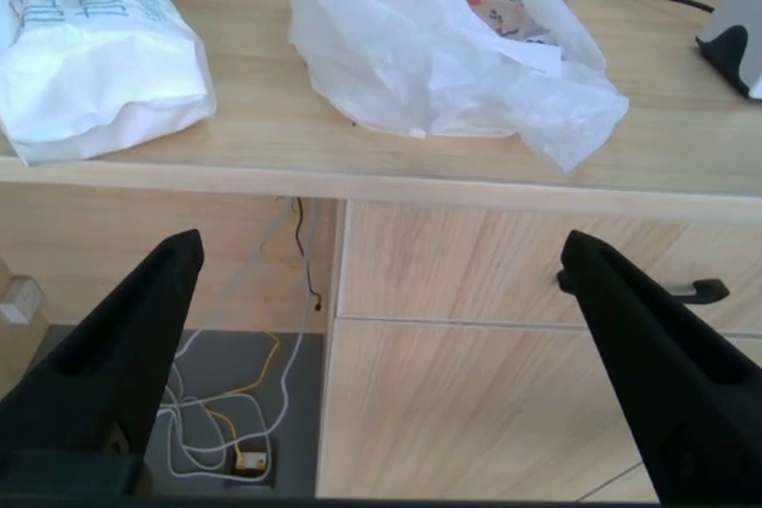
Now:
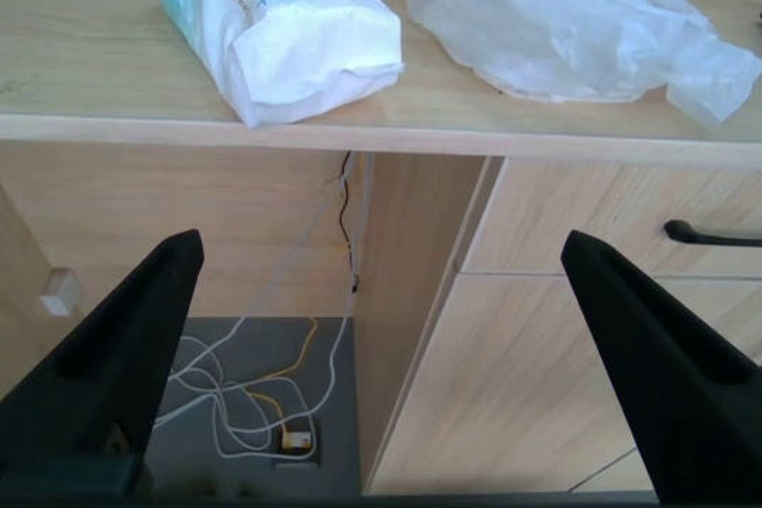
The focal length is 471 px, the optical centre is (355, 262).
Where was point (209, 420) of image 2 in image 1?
[165, 437]
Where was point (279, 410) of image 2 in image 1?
[233, 429]
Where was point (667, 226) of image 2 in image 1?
[559, 276]
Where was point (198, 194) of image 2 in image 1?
[151, 206]
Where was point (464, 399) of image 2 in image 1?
[384, 440]
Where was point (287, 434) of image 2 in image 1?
[242, 455]
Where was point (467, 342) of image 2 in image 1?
[364, 386]
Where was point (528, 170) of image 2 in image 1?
[380, 212]
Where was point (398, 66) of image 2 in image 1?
[200, 97]
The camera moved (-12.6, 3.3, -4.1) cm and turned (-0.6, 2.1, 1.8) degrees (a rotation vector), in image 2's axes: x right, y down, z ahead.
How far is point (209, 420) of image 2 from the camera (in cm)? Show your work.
In image 1: (165, 437)
Lens distortion: small
Corrected for the turn = (165, 437) rotated by (0.6, -2.1, -1.8) degrees = (151, 440)
Parallax in x = 151 - 209 = -58 px
Pixels from centre = 151 - 355 = -204 px
Depth = (focal length · move right - pixels from centre · move ahead) / parallax = (471 · (-12.6) - (-204) · (-4.1)) / (-58) = (-5934.6 - 836.4) / (-58) = -6771 / (-58) = 116.7 cm
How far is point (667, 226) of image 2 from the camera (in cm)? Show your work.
In image 1: (559, 276)
Lens distortion: small
Corrected for the turn = (559, 276) rotated by (0.6, -2.1, -1.8) degrees = (539, 265)
Parallax in x = 539 - 667 = -128 px
Pixels from centre = 539 - 355 = 184 px
Depth = (focal length · move right - pixels from centre · move ahead) / parallax = (471 · (-12.6) - 184 · (-4.1)) / (-128) = (-5934.6 - (-754.4)) / (-128) = -5180.2 / (-128) = 40.5 cm
